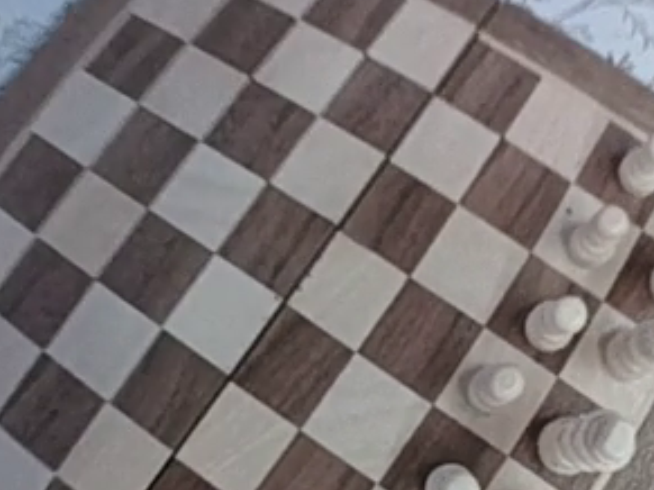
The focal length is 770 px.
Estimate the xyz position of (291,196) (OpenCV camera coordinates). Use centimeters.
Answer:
(-1.2, -1.6, 26.0)

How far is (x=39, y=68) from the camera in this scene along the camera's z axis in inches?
11.12

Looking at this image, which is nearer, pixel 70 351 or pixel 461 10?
pixel 70 351

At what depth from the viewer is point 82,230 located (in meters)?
0.260

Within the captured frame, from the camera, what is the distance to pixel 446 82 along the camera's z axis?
10.73 inches

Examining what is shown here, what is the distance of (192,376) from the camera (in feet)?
0.798

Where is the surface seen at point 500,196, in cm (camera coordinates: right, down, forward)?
(5.9, -1.7, 25.8)

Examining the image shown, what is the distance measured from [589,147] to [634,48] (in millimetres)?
74

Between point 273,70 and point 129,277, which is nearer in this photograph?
point 129,277

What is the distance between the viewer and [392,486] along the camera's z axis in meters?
0.231

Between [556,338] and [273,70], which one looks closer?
[556,338]

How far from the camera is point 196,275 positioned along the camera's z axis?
0.253 metres

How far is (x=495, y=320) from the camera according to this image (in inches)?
9.69

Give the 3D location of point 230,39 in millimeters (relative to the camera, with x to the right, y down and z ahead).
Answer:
(-36, -78, 281)

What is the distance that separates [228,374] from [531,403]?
9.9cm

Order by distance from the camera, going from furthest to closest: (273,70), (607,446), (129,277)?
1. (273,70)
2. (129,277)
3. (607,446)

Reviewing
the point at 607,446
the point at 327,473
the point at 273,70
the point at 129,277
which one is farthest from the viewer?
the point at 273,70

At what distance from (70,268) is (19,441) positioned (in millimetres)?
63

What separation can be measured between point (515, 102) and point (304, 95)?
0.076m

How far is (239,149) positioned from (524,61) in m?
0.110

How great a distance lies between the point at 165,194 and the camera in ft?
0.862

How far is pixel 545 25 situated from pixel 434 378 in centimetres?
14.1

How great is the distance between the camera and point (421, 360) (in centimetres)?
24.3
